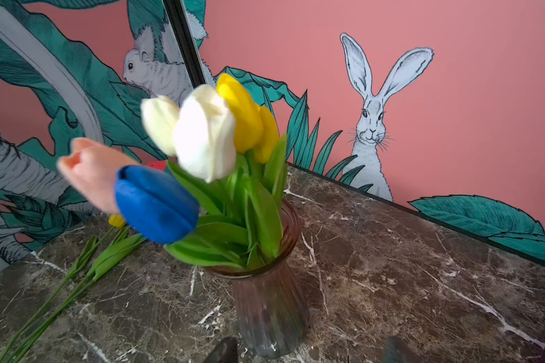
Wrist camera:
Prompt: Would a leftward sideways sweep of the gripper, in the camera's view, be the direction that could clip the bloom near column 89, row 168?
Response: yes

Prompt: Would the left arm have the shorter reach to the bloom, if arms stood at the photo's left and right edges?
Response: yes

